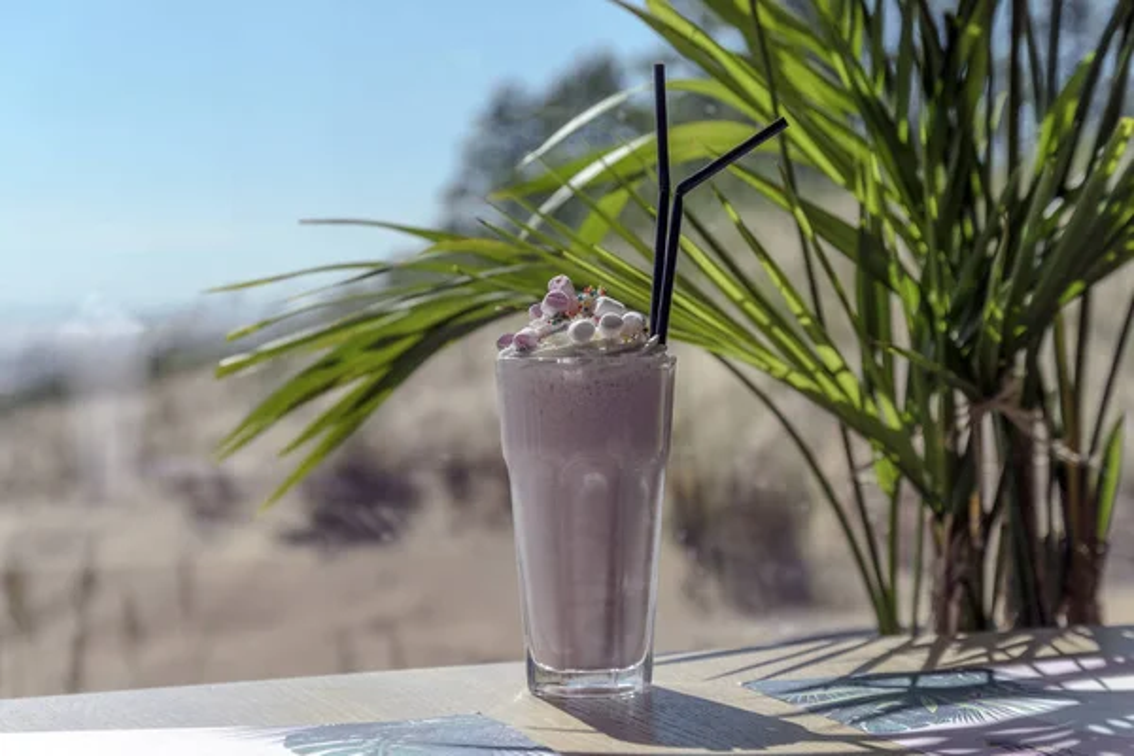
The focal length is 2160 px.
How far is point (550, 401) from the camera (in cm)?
100.6
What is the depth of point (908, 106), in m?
1.30
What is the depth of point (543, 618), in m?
1.02
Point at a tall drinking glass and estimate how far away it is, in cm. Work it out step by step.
Pixel: (588, 513)
Edge pixels: (584, 358), (588, 694)
Apparent size = √((588 - 584)² + (694 - 358)²) = 336 px
True size ≈ 15.8 cm
Depth = focal length × true size / apparent size = 2160 × 15.8 / 336 = 101.6 cm
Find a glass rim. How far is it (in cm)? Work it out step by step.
Pixel: (592, 358)
Edge pixels: (496, 360), (675, 356)
Apparent size = √((675 - 496)² + (360 - 356)²) = 179 px
True size ≈ 8.4 cm
Depth = focal length × true size / apparent size = 2160 × 8.4 / 179 = 101.4 cm
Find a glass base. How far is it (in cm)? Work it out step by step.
Pixel: (588, 681)
Edge pixels: (528, 681), (649, 679)
Apparent size = √((649 - 528)² + (681 - 679)²) = 121 px
True size ≈ 5.7 cm
Depth = focal length × true size / apparent size = 2160 × 5.7 / 121 = 101.8 cm
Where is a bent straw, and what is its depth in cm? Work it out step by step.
Pixel: (660, 191)
Edge pixels: (656, 331), (662, 63)
Apparent size = √((662 - 656)² + (331 - 63)²) = 268 px
True size ≈ 12.6 cm
Depth = focal length × true size / apparent size = 2160 × 12.6 / 268 = 101.6 cm
